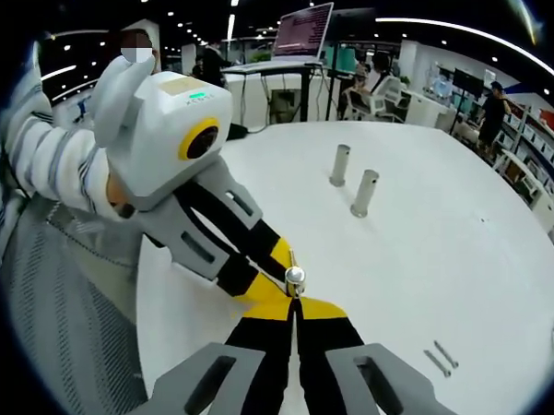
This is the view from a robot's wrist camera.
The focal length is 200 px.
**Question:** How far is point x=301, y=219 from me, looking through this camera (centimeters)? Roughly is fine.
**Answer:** Approximately 25 centimeters.

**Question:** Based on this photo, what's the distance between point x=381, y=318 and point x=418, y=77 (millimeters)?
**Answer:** Approximately 5989 millimeters.

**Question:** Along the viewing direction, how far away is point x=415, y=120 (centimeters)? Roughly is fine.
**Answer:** Approximately 240 centimeters.

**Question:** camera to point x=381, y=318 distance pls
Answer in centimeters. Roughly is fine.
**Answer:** Approximately 15 centimeters.

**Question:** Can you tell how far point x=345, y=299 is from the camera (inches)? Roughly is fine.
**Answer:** Approximately 7 inches.

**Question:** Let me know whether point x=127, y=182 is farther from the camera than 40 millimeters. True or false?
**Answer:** True.

